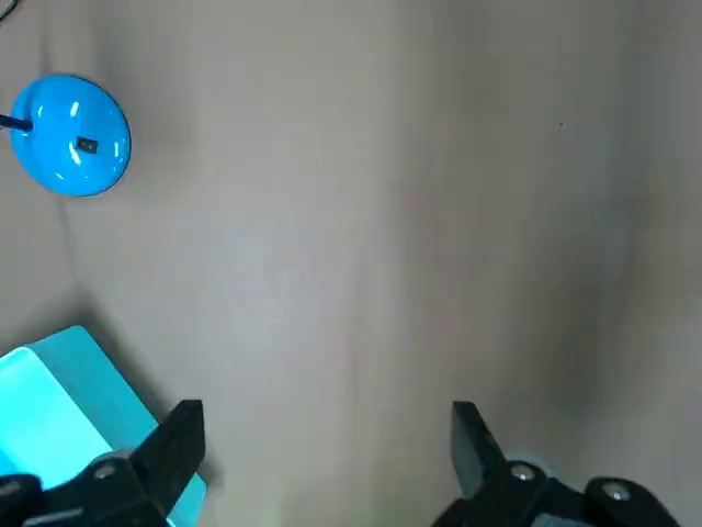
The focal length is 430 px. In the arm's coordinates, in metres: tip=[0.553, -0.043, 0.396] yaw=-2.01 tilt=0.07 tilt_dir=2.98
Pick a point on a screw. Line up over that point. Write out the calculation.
Screw: pixel (612, 489)
Going straight down, the gripper lands at: (345, 248)
Gap right in the picture: about 0.063 m
Gap up in the picture: about 0.017 m, ignoring height (the point only appears below the landing spot because of the viewpoint)
Picture right, in the arm's axes = (cos(yaw), sin(yaw)) = (cos(-2.01), sin(-2.01)) = (-0.425, -0.905)
Picture up, in the arm's axes = (-sin(yaw), cos(yaw)) = (0.905, -0.425)
Move = gap right * picture right + gap up * picture up = 0.063 * (-0.425, -0.905) + 0.017 * (0.905, -0.425) = (-0.011, -0.064) m
New position = tip + move = (0.553, -0.043) + (-0.011, -0.064) = (0.542, -0.107) m
Distance to move = sqrt((-0.011)^2 + (-0.064)^2) = 0.065 m
Lined up before moving (within 0.02 m)? 0.065 >= 0.02, so no
